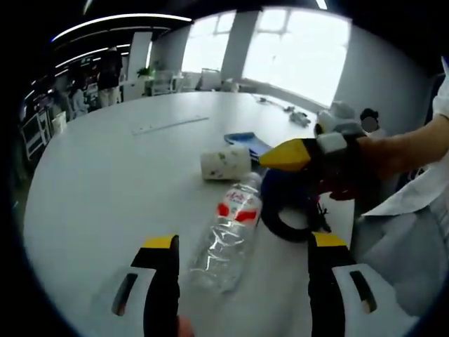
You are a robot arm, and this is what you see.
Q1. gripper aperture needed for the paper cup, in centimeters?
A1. 5.8 cm

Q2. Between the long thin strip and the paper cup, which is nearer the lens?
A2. the paper cup

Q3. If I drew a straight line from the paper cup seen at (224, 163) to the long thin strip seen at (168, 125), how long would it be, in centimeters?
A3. 32.0 cm

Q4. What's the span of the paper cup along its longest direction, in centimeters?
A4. 8.3 cm

